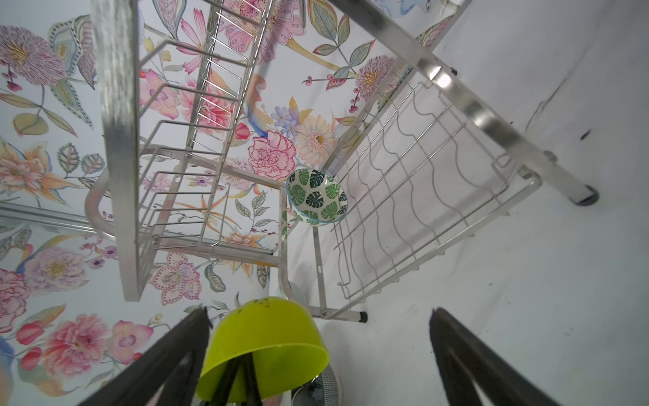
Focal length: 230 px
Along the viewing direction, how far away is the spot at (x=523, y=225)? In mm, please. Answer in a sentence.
In this image, the depth of the spot at (x=523, y=225) is roughly 225 mm.
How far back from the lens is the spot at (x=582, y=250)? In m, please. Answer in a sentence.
From where the picture was taken, the spot at (x=582, y=250) is about 0.188 m away.
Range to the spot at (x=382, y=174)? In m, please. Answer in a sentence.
The estimated depth of the spot at (x=382, y=174) from the camera is 0.430 m.
